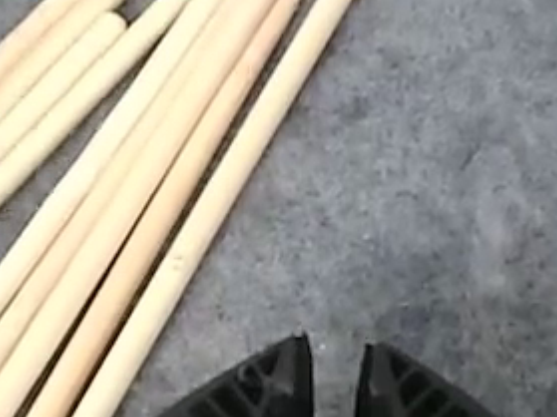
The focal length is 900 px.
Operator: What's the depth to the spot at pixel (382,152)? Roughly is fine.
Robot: 0.16 metres
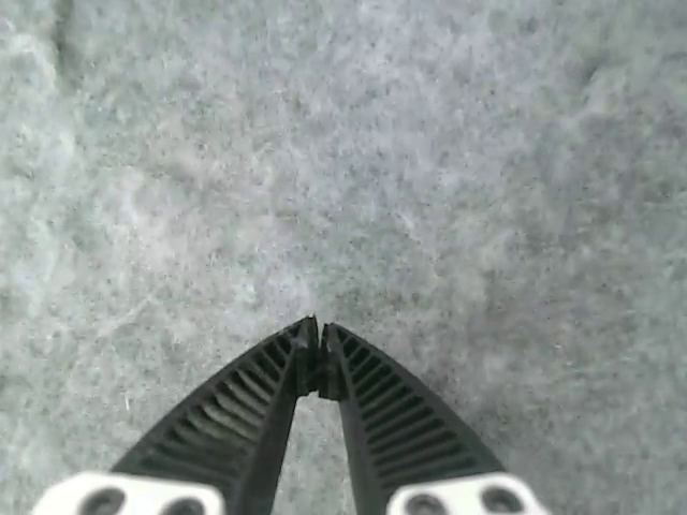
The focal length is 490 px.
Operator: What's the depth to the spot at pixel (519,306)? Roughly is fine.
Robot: 0.13 metres
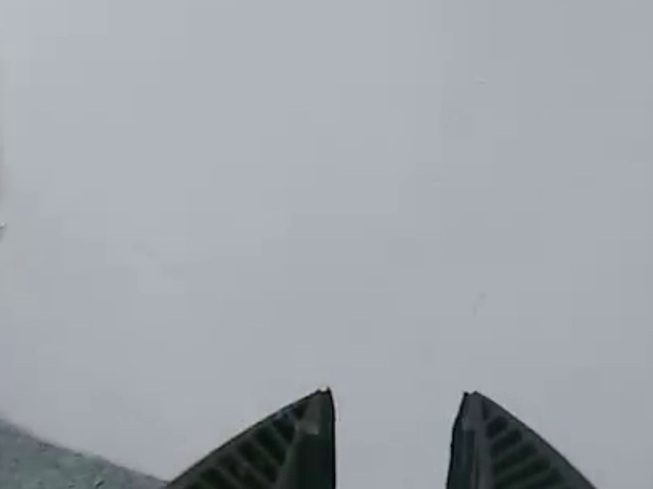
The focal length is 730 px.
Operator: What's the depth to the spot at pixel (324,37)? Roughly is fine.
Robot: 0.43 metres
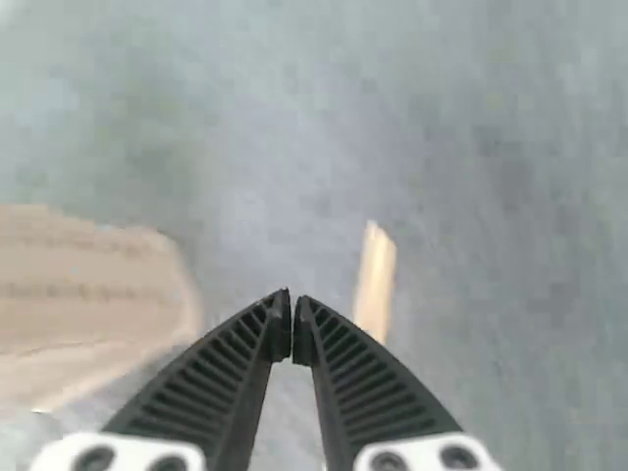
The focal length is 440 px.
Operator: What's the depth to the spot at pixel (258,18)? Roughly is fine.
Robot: 0.28 metres
